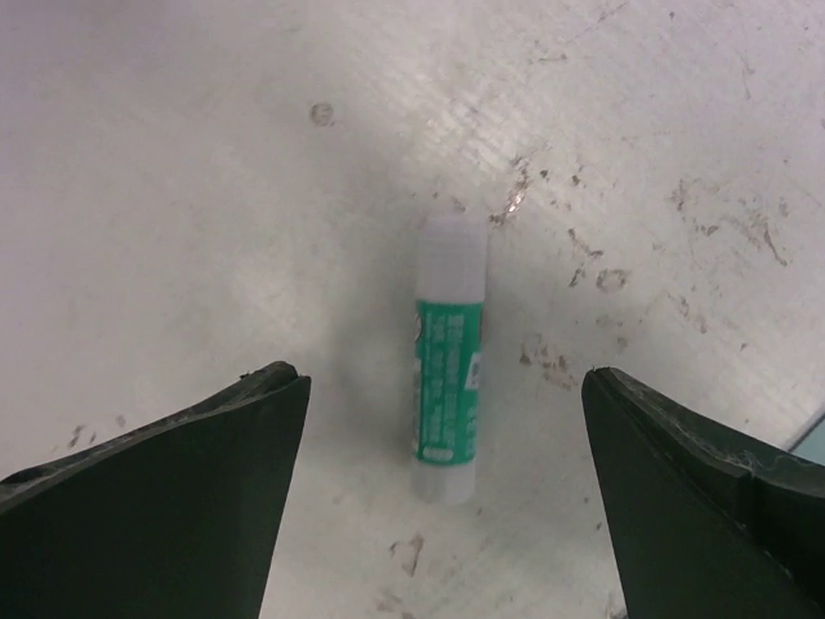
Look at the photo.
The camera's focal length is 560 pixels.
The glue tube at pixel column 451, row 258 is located 36 millimetres from the end effector's fingertips.
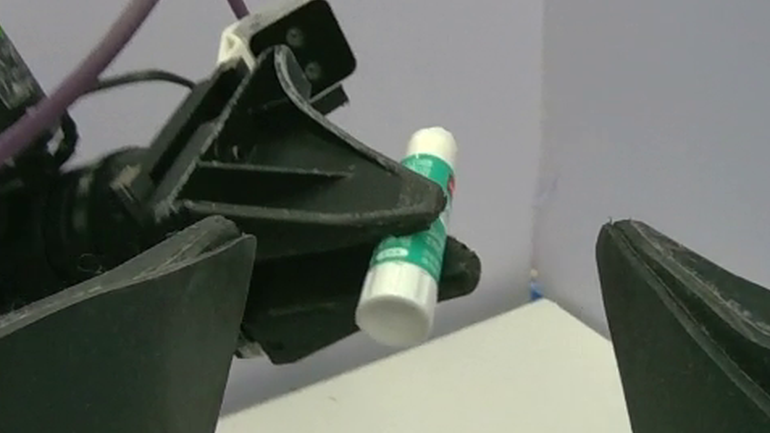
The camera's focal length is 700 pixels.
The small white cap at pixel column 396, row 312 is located 35 millimetres from the end effector's fingertips.
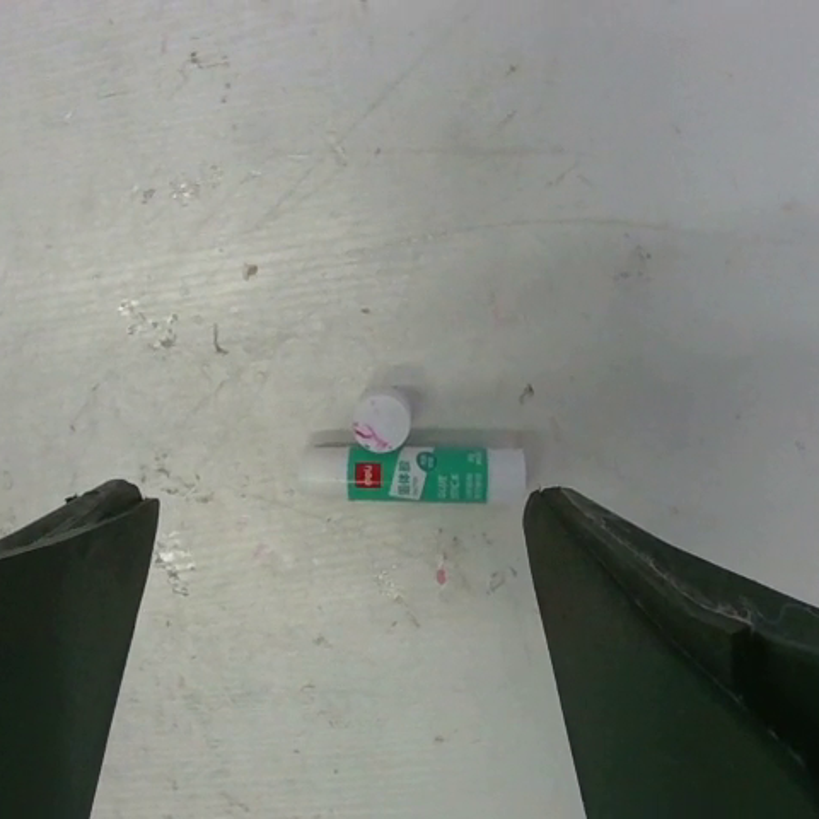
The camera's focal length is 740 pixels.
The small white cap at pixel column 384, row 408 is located 101 millimetres from the end effector's fingertips.
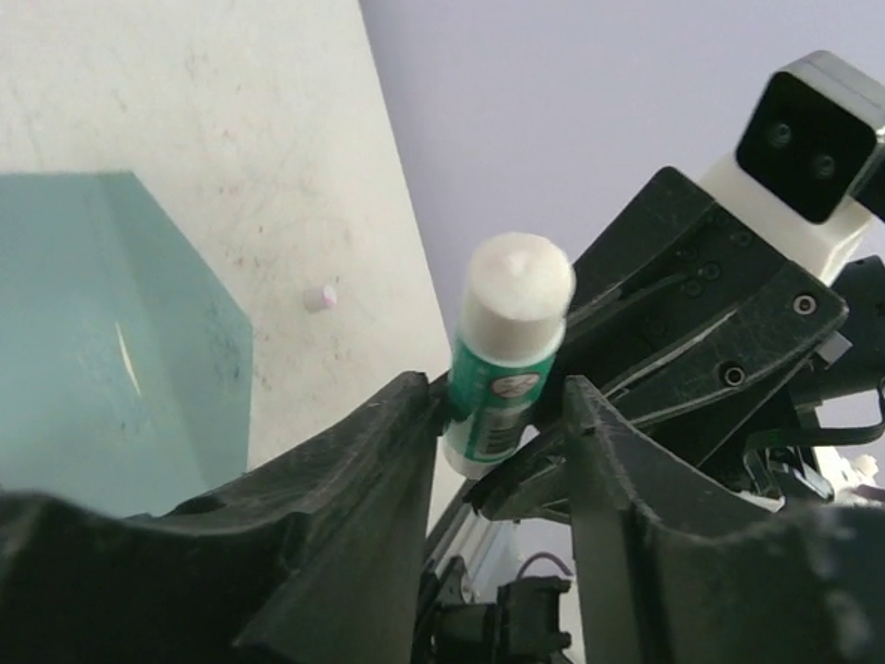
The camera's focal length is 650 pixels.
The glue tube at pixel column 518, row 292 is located 52 millimetres from the end effector's fingertips.
